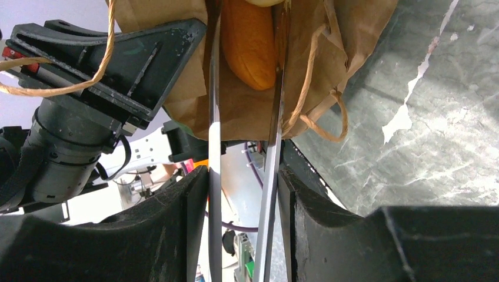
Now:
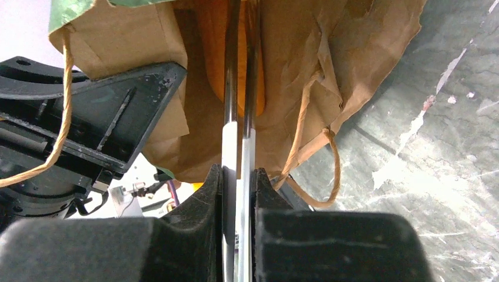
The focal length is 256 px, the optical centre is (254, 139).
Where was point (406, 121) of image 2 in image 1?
[413, 68]
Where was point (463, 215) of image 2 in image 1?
[468, 146]
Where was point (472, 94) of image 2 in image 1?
[472, 27]
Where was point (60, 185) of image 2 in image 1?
[92, 133]
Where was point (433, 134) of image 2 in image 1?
[438, 74]
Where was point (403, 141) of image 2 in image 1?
[410, 88]
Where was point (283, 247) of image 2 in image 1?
on the gripper
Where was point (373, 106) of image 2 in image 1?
[382, 61]
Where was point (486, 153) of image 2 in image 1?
[486, 79]
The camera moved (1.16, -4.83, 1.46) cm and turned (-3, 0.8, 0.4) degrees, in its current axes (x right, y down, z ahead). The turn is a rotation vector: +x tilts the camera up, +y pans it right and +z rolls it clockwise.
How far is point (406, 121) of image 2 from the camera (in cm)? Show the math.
Same point in image 1: (413, 68)
Lens distortion: small
With the camera's turn undone = (413, 68) rotated by (3, -0.8, -0.4) degrees = (410, 53)
Disparity in y = 53 - 121 = -68 px
Pixels from centre = 53 - 139 = -86 px
Depth = (focal length · move down - pixels from centre · move ahead) / disparity = (256 · (-4.83) - (-86) · 1.46) / (-68) = (-1236.48 - (-125.56)) / (-68) = -1110.92 / (-68) = 16.3 cm
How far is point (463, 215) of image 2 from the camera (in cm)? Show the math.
Same point in image 1: (468, 146)
Lens distortion: small
With the camera's turn undone = (468, 146) rotated by (3, -0.8, -0.4) degrees = (462, 131)
Disparity in y = 131 - 215 = -84 px
Pixels from centre = 131 - 139 = -8 px
Depth = (focal length · move down - pixels from centre · move ahead) / disparity = (256 · (-4.83) - (-8) · 1.46) / (-84) = (-1236.48 - (-11.68)) / (-84) = -1224.8 / (-84) = 14.6 cm
